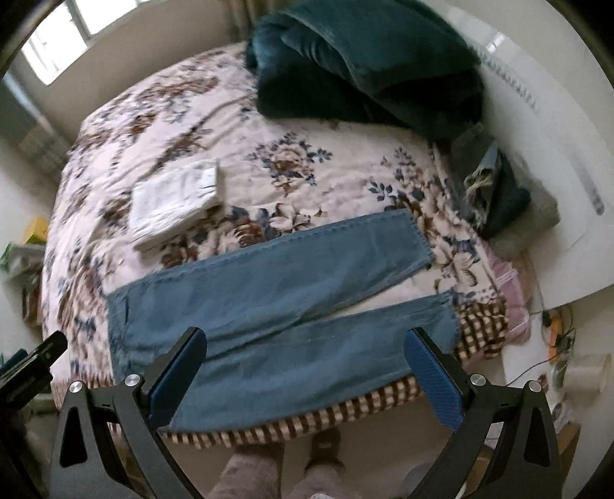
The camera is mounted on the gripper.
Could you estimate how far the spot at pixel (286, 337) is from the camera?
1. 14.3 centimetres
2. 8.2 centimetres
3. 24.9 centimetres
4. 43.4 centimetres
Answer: 4
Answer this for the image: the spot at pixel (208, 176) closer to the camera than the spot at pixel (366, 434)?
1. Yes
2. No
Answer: 1
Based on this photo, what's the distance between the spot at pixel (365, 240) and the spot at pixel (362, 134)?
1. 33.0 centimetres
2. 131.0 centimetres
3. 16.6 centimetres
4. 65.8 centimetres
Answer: 1
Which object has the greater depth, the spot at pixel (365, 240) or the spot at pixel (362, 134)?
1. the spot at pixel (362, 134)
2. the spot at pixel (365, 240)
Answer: 1
